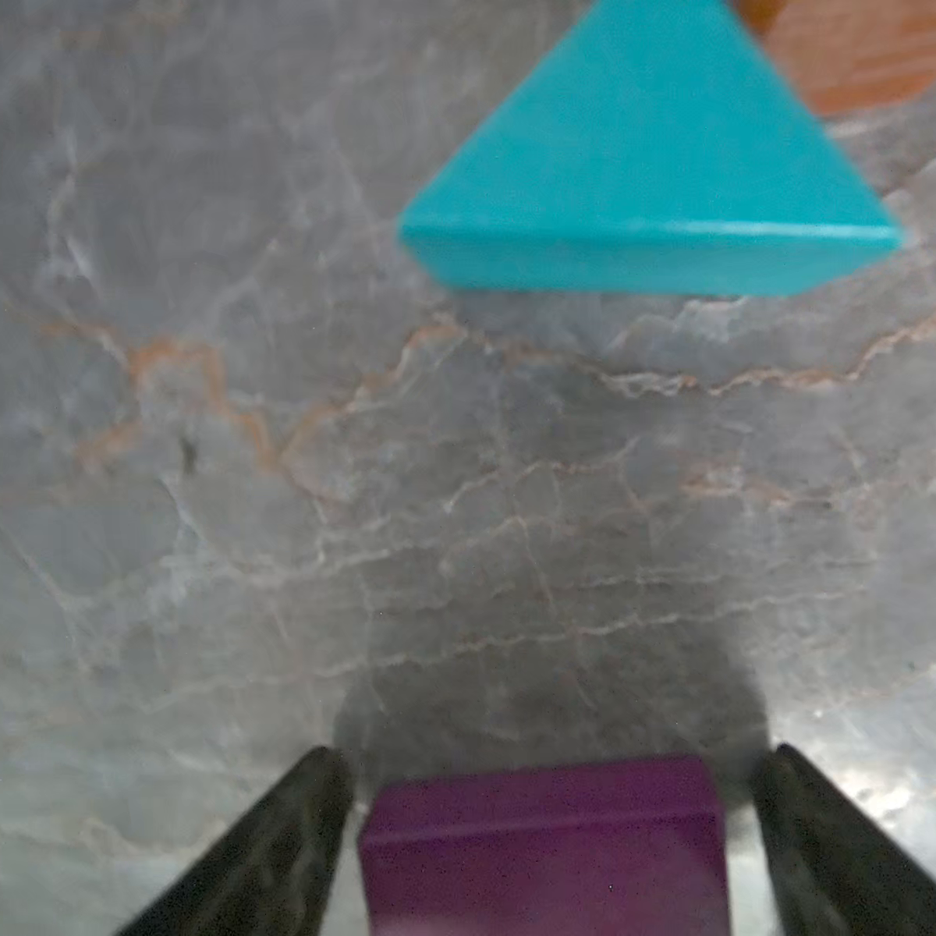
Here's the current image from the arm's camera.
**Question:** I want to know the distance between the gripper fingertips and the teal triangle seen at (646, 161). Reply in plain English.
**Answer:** The gap is 3.6 inches.

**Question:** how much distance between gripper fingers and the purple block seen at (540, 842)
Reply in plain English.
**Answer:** About 0.5 inches from the purple block seen at (540, 842).

